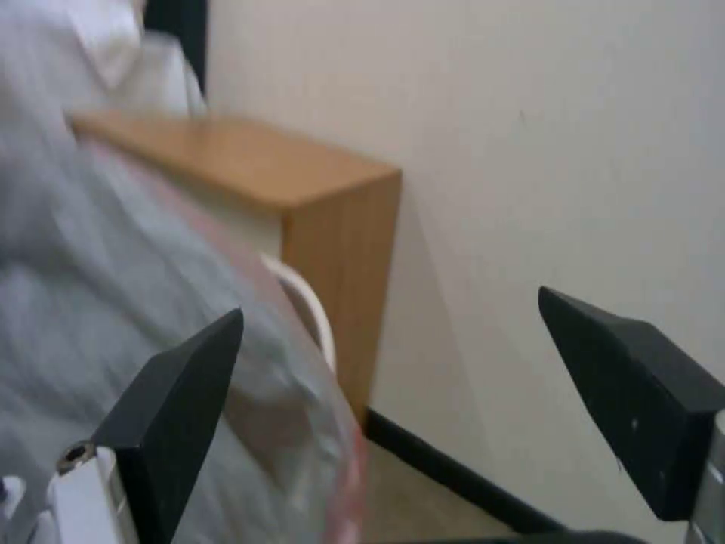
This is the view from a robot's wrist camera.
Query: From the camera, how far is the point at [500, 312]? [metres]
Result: 0.629 metres
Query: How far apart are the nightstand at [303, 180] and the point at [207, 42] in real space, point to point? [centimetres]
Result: 51.7 centimetres
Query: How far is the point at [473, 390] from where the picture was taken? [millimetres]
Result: 680 millimetres
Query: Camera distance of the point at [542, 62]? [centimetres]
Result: 52.8 centimetres
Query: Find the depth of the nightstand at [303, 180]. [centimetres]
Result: 45.2 centimetres
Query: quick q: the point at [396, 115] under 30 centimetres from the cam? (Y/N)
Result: N
